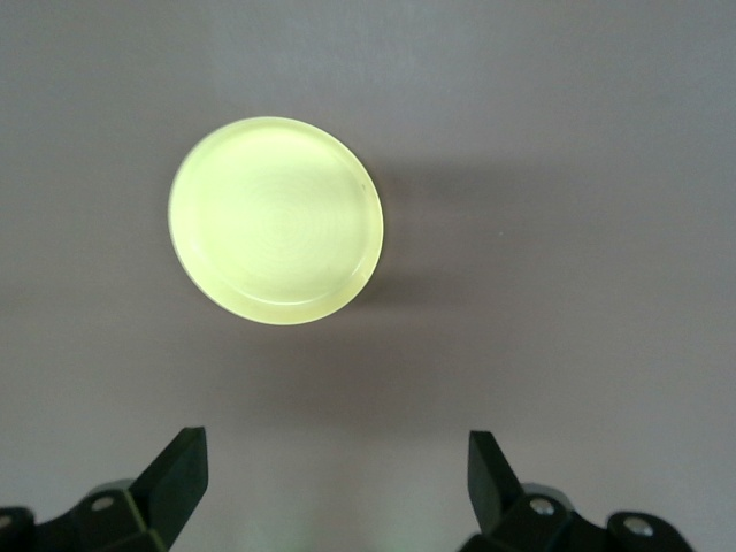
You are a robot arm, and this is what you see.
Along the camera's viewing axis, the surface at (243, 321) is 439mm out.
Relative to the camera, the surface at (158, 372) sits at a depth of 459mm.
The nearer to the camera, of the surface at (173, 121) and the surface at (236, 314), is the surface at (173, 121).
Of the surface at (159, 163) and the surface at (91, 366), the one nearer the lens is the surface at (159, 163).
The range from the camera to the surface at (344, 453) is 494mm.
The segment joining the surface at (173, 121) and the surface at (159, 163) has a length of 39mm.
